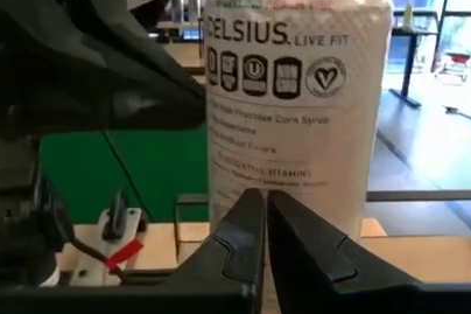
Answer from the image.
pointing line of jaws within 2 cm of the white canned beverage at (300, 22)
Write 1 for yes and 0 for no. 0
